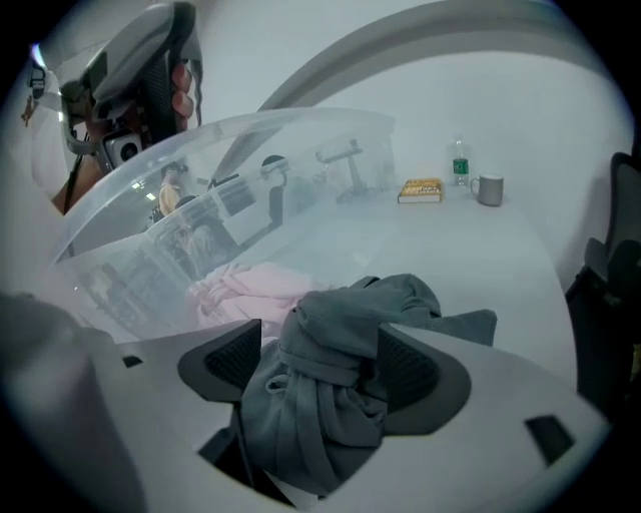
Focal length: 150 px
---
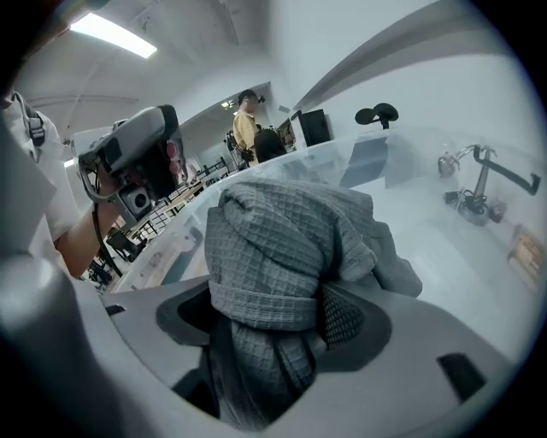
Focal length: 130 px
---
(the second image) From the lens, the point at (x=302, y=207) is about 0.073 metres away.
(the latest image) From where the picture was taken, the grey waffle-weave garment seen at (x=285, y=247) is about 0.066 metres away.
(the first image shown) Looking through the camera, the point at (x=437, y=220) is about 0.361 metres away.
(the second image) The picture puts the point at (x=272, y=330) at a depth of 0.054 metres.
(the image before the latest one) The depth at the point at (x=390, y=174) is 0.701 metres.
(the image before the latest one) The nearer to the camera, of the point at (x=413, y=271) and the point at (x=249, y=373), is the point at (x=249, y=373).
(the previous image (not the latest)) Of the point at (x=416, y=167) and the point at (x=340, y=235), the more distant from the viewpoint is the point at (x=416, y=167).
